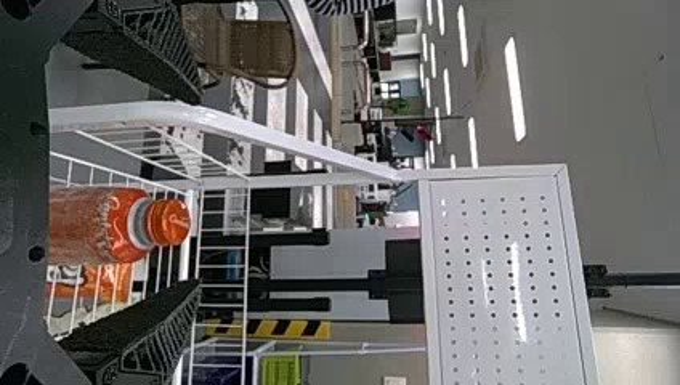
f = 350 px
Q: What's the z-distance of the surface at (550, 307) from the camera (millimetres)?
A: Around 416 mm
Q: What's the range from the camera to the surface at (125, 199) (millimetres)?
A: Around 272 mm
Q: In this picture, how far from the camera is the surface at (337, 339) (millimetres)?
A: Around 2036 mm
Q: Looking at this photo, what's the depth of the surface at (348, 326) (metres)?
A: Around 2.039 m
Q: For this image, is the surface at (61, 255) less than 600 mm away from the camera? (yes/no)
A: Yes
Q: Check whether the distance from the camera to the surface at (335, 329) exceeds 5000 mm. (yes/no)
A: No
